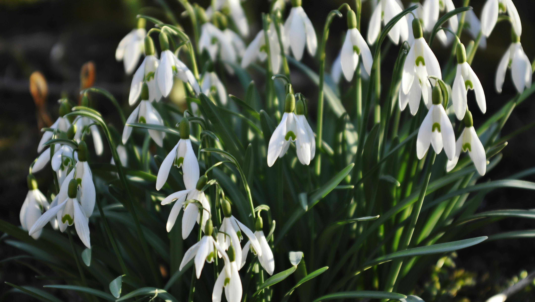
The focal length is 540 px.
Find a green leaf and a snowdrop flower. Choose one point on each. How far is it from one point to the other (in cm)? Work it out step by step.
Green leaf: pixel (276, 279), depth ≈ 19.7 cm
Snowdrop flower: pixel (418, 73), depth ≈ 19.0 cm
Gap in the image plane ≈ 8.9 cm
Depth gap = 19.7 − 19.0 = 0.7 cm
Distance = √(gap in the image plane² + depth gap²) = √(8.9² + 0.7²) = 8.9 cm
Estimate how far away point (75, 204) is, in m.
0.19
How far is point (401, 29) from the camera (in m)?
0.21
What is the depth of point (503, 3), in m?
0.22
